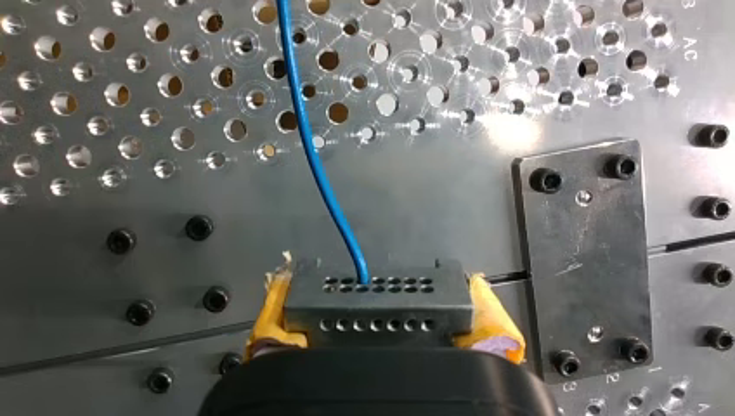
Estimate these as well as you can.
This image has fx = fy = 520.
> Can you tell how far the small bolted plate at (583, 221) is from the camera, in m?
About 0.215 m.
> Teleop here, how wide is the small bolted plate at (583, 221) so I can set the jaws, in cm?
About 5.0 cm.
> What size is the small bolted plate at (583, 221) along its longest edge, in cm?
About 9.9 cm.
